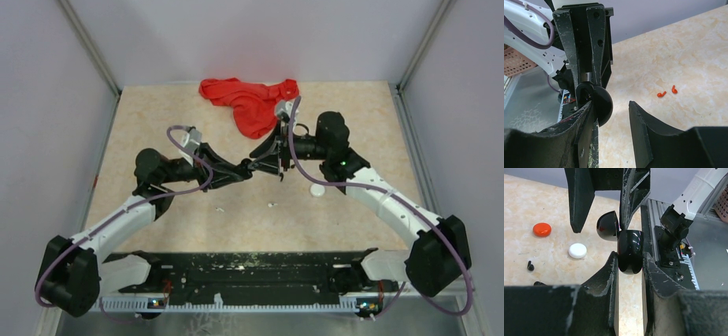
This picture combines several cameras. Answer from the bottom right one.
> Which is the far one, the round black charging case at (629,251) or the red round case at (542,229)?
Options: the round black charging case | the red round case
the red round case
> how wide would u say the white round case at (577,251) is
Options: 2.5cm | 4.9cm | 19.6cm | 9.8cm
4.9cm
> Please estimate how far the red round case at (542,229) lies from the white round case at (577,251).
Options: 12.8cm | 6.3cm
12.8cm
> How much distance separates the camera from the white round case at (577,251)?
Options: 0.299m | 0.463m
0.463m
